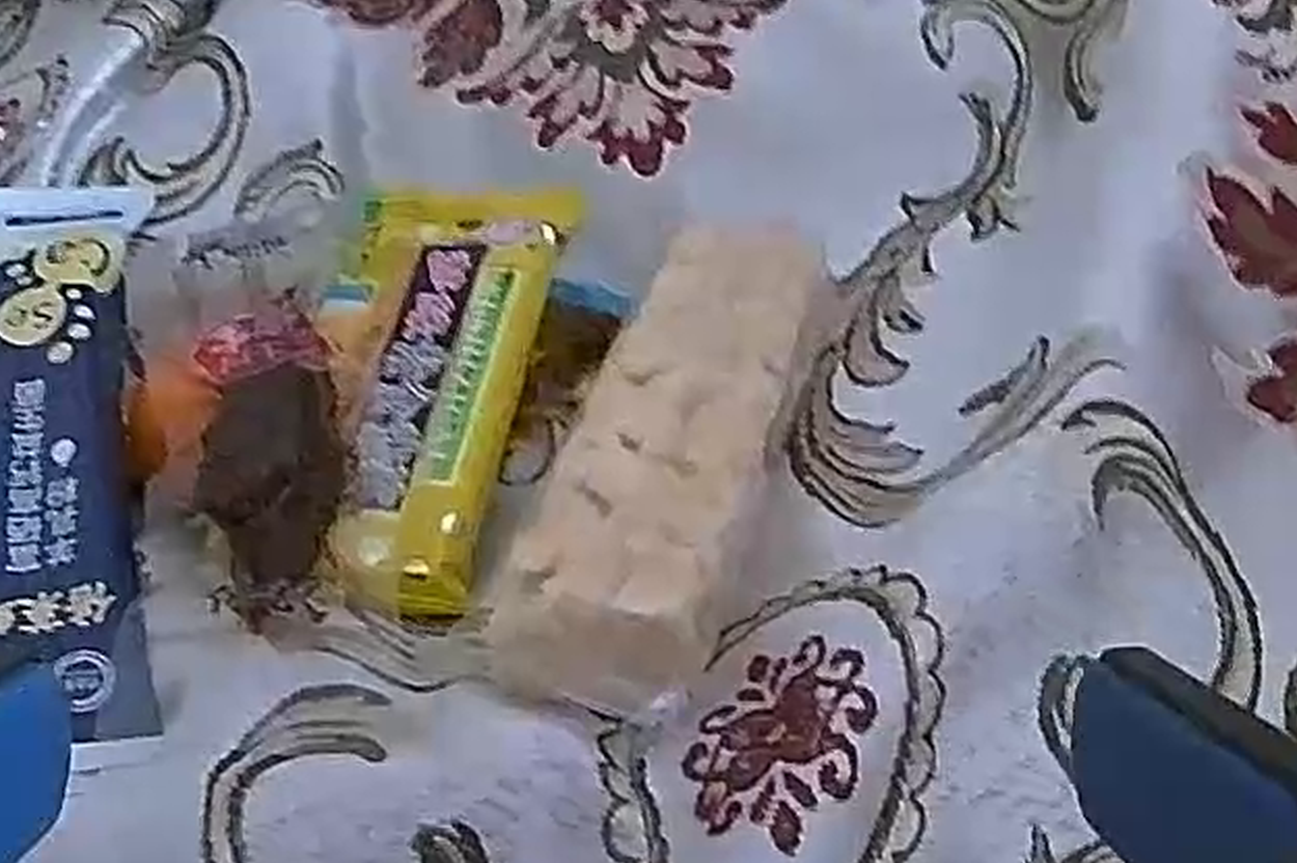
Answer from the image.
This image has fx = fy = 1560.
(1) Is the pale knobbly rice bar @ (658, 480) narrow enough to fit between fingers with a 0.09 metres opening? Return a boolean.
Solution: True
(2) Given that the crinkly yellow bar @ (455, 397) won't move, must the pale knobbly rice bar @ (658, 480) go left or right to reach it?
Solution: Left
(3) Using the long navy packet as the anchor, say whether the pale knobbly rice bar @ (658, 480) is right or left of it in the image.
Solution: Right
(4) In the photo, is the glossy floral damask cloth @ (1281, 148) right or left of the pale knobbly rice bar @ (658, 480)?
Solution: Right
(5) In the wrist camera image, which vertical direction is the long navy packet from the glossy floral damask cloth @ (1281, 148)? Reply with down or up.
Solution: Down
